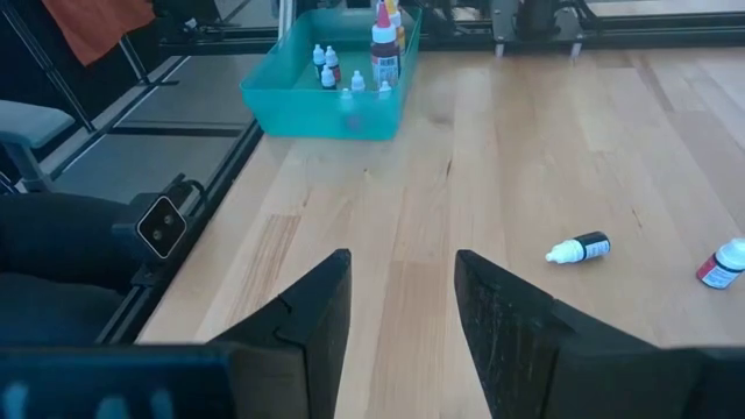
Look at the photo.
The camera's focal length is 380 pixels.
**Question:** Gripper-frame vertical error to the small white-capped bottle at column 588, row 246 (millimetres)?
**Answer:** In gripper coordinates, the vertical correction needed to align with the small white-capped bottle at column 588, row 246 is 76 millimetres down.

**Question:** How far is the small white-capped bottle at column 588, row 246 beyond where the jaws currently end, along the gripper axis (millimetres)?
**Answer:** Roughly 169 millimetres ahead of the tips.

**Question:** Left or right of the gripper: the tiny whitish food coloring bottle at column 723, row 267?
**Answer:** Right for the tiny whitish food coloring bottle at column 723, row 267.

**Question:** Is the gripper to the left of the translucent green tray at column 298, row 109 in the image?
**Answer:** no

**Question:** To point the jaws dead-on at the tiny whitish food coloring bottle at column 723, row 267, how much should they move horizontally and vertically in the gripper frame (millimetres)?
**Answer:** Aligning the claw with the tiny whitish food coloring bottle at column 723, row 267 in the end effector's frame takes 238 millimetres right and 76 millimetres down.

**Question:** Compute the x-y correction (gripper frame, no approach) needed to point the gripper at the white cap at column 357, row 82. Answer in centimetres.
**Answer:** The sideways and vertical offset from the gripper's axis to the white cap at column 357, row 82 is 2.7 centimetres left and 3.7 centimetres up.

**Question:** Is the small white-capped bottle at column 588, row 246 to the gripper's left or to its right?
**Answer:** Right!

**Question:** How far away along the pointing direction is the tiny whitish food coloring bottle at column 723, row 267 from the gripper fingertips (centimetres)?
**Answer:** 13.7 centimetres more.

